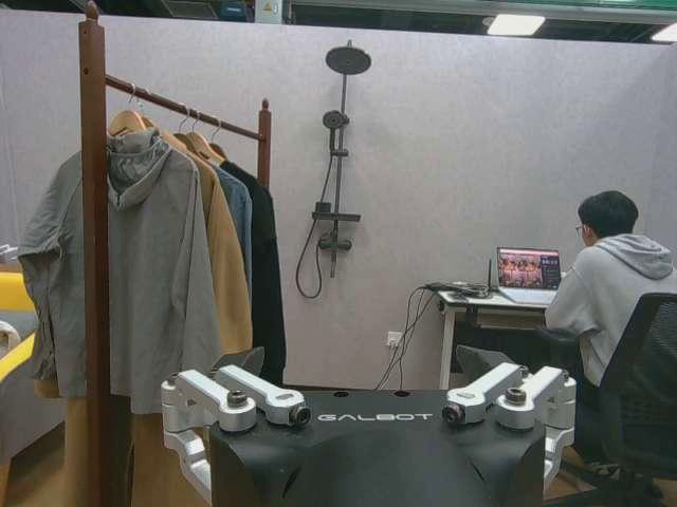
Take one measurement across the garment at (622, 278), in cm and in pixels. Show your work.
Actual span ~ 43.3 cm
Opposite edges: (576, 334), (654, 241)
Span in the image = sqrt((654 - 576)**2 + (334 - 241)**2) = 121 px
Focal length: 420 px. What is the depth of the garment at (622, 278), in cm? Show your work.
Depth = focal length * actual span / span in the image = 420 * 43.3 / 121 = 150.3 cm
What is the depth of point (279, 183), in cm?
248.2
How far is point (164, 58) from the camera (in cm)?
242.1
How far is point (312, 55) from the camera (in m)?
2.41
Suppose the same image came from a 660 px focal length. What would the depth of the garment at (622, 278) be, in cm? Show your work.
Depth = focal length * actual span / span in the image = 660 * 43.3 / 121 = 236.2 cm
